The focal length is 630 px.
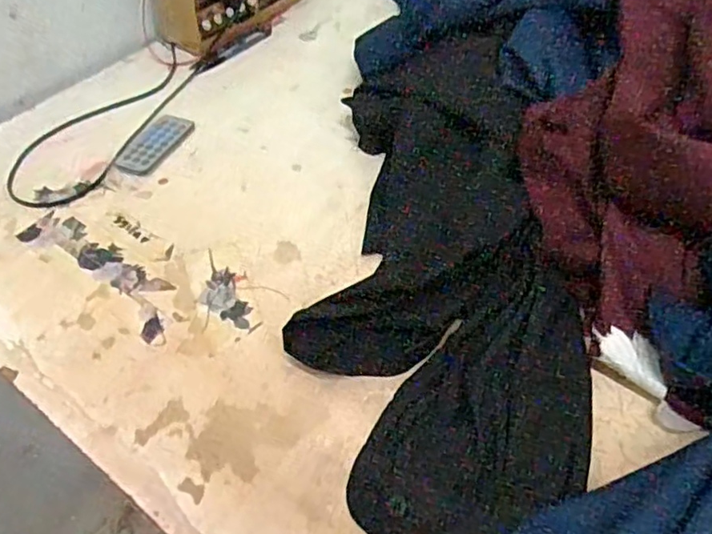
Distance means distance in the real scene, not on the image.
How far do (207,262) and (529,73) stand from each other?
0.304 metres

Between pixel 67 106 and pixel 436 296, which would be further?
pixel 67 106

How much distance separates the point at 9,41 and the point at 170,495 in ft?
1.625

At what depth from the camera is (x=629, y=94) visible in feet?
1.548

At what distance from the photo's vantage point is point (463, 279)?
45.7 cm

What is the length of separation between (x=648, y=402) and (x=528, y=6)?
339 millimetres

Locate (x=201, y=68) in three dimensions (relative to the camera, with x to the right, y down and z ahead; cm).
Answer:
(-17.3, -22.2, 69.8)

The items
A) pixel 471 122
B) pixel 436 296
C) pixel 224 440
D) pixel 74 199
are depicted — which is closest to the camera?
pixel 224 440

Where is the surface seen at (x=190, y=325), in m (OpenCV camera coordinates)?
(-0.125, 0.044, 0.478)

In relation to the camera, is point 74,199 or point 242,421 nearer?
point 242,421

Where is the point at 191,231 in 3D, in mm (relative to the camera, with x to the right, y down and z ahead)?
(-139, -30, 534)

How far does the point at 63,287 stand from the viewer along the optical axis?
501mm

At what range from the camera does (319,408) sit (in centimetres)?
42.6

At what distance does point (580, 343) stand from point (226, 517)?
0.827 feet

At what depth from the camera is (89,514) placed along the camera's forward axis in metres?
1.054

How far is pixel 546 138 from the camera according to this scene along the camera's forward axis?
19.05 inches

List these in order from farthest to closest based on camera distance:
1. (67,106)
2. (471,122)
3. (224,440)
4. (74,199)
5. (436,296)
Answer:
1. (67,106)
2. (74,199)
3. (471,122)
4. (436,296)
5. (224,440)

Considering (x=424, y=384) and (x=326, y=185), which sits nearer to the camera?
(x=424, y=384)

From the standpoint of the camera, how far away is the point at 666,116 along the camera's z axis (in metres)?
0.457

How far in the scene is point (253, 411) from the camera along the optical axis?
0.425 meters

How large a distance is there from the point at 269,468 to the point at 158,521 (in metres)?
0.072

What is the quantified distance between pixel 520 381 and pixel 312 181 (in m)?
0.263

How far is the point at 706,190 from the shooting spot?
0.429 meters
